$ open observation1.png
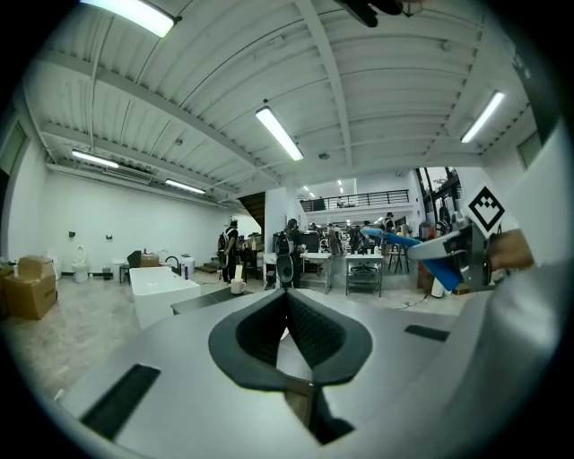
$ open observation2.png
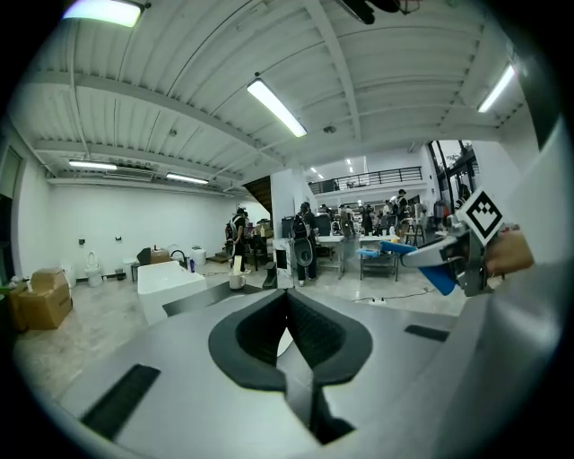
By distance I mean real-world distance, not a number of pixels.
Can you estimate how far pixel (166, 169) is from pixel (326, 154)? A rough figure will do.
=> About 409 cm.
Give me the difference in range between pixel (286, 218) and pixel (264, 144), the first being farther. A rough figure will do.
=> My estimate is 101 cm.
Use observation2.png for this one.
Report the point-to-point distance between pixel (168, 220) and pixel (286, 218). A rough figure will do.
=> approx 365 cm
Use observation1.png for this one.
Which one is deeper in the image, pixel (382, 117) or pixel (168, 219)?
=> It would be pixel (168, 219).
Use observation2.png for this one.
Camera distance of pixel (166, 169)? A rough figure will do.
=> It's 276 cm away.
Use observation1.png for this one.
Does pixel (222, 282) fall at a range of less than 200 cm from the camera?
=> no
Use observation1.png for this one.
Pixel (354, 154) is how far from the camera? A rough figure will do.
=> Close to 254 cm.
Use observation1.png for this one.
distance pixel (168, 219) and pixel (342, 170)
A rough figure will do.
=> Looks like 519 cm.
